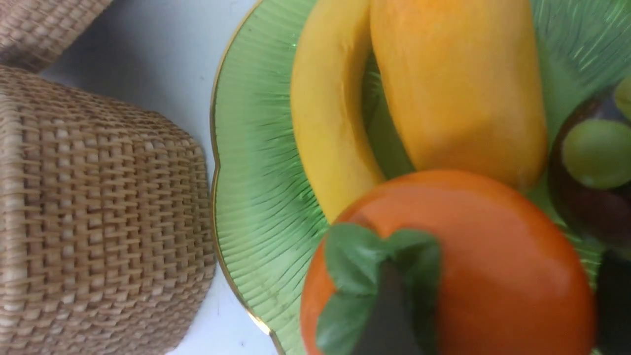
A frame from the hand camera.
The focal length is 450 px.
nearer item, pixel (464, 134) vs pixel (292, 273):
Pixel (464, 134).
depth at pixel (85, 99):
261 mm.
point-to-point distance pixel (578, 85)–pixel (464, 134):
66 mm.
larger camera distance pixel (578, 85) or pixel (440, 52):
Pixel (578, 85).
range to pixel (395, 53):
172 mm.
measured depth of pixel (446, 129):
161 mm.
distance from pixel (395, 53) to pixel (292, 273):
124 mm.
